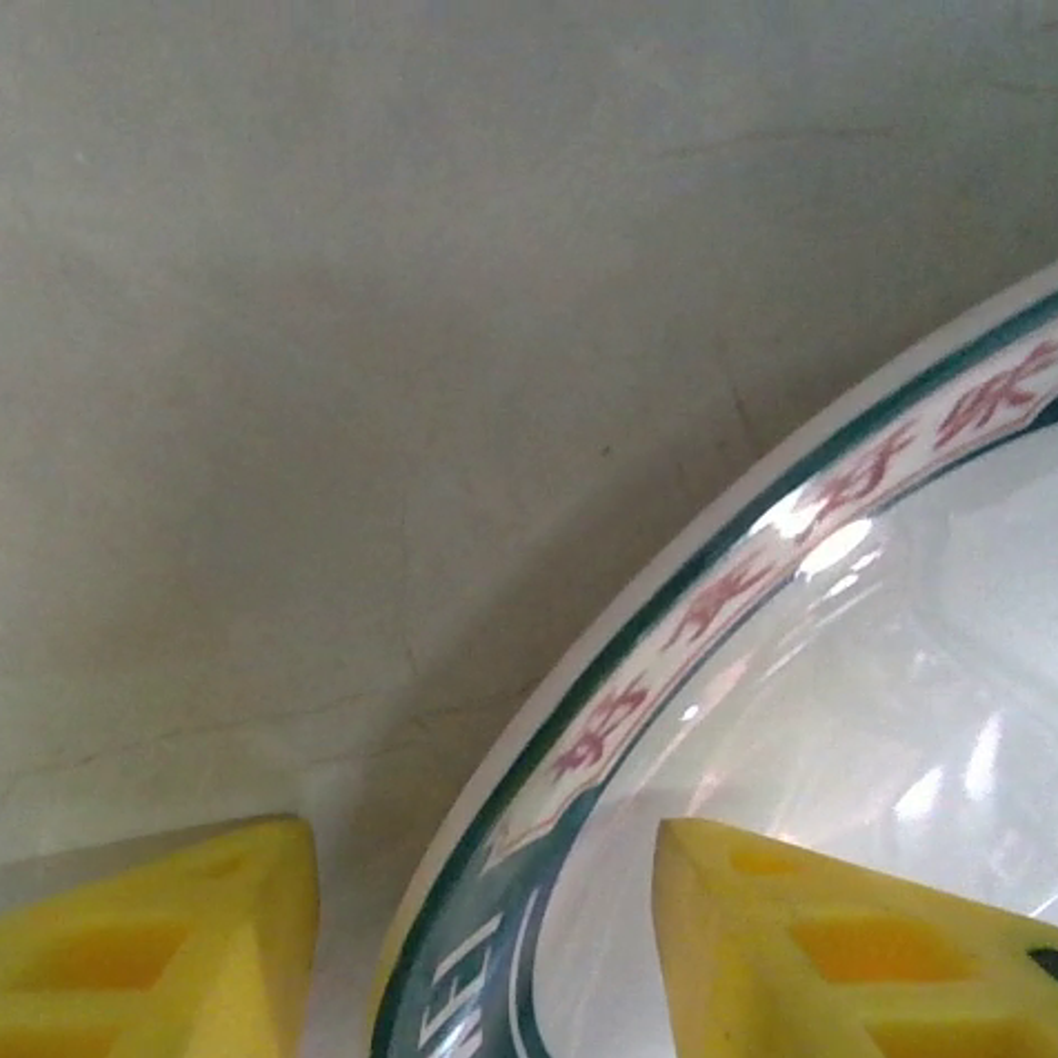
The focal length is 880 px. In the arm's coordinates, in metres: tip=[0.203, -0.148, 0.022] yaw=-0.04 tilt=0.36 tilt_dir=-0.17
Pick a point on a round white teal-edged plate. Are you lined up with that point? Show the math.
Round white teal-edged plate: pixel (914, 661)
Where the gripper would land: (486, 866)
Error right in the picture ≈ 0.056 m
Error up in the picture ≈ 0.012 m
Picture right, in the arm's axes = (cos(yaw), sin(yaw)) = (cos(-0.04), sin(-0.04)) = (0.999, -0.040)
Picture up, in the arm's axes = (-sin(yaw), cos(yaw)) = (0.040, 0.999)
Move = error right × picture right + error up × picture up = 0.056 × (0.999, -0.040) + 0.012 × (0.040, 0.999) = (0.056, 0.010) m
Target = tip + move = (0.203, -0.148) + (0.056, 0.010) = (0.259, -0.138) m
Distance to move = √(0.056² + 0.010²) = 0.057 m
Lined up (within 0.02 m)? 0.057 ≥ 0.02, so no
